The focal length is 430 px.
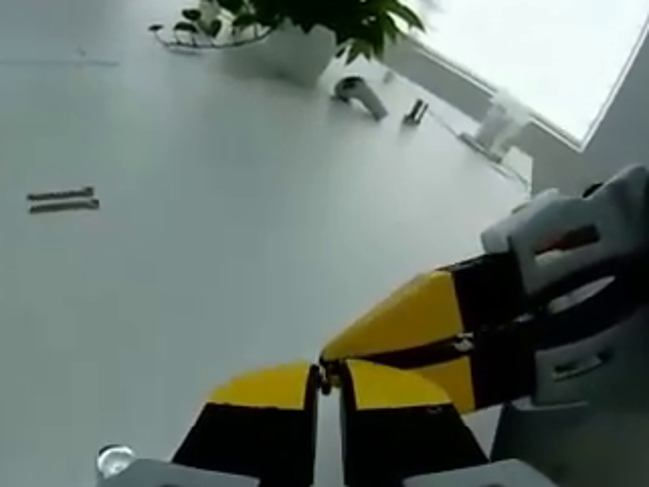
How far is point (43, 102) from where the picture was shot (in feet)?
1.07

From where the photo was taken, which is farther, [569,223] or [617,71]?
[617,71]

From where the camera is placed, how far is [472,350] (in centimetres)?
12.8

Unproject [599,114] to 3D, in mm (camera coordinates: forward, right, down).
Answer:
(1940, 1533, -657)

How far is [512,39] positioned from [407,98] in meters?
1.24

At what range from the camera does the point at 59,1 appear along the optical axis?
57.7 centimetres

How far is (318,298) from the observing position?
12.31 inches

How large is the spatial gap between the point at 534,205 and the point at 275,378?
98mm

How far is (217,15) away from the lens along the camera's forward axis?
64.1cm

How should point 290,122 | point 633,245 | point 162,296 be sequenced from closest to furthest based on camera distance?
point 633,245, point 162,296, point 290,122

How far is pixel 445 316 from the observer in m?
0.13

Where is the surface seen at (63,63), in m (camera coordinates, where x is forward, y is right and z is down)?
(0.403, -0.310, -0.200)

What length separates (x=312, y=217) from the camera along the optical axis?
1.320ft

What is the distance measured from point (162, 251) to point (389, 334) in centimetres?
19.1

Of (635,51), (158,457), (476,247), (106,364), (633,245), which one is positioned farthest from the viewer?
(635,51)

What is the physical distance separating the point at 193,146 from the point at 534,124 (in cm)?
223.1

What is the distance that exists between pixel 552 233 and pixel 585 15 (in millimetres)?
2464

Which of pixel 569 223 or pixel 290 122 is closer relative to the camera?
pixel 569 223

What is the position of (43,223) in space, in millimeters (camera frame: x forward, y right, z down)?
(229, -177, -6)

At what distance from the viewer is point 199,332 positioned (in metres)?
0.23

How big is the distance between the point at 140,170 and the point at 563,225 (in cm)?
31.1

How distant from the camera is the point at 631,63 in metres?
1.74

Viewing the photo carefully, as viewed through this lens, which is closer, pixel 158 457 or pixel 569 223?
pixel 569 223
